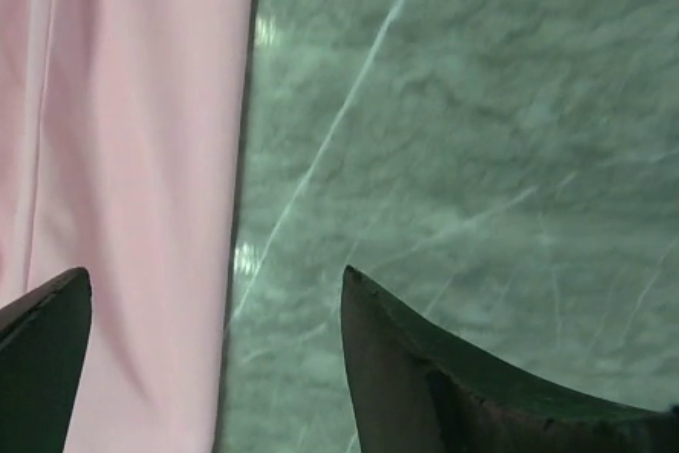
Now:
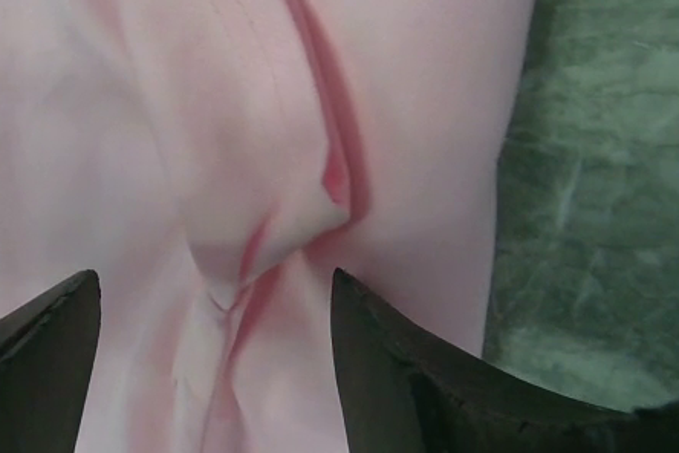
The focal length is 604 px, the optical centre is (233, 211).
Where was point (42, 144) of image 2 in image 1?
out of view
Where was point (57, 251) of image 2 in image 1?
out of view
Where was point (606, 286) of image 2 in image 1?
out of view
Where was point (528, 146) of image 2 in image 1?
out of view
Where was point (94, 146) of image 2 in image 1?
out of view
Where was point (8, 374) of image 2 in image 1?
on the gripper
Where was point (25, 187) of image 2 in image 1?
out of view
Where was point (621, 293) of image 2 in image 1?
out of view
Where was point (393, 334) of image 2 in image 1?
on the gripper
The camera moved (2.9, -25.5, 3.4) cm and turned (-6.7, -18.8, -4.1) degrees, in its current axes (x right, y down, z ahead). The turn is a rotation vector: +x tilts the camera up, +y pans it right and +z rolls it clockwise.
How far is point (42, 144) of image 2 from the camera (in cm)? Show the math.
Same point in image 1: out of view, so can't triangulate
Depth by eye ≈ 22.7 cm
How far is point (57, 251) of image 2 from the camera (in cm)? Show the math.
Same point in image 1: out of view, so can't triangulate
Depth by eye ≈ 24.1 cm
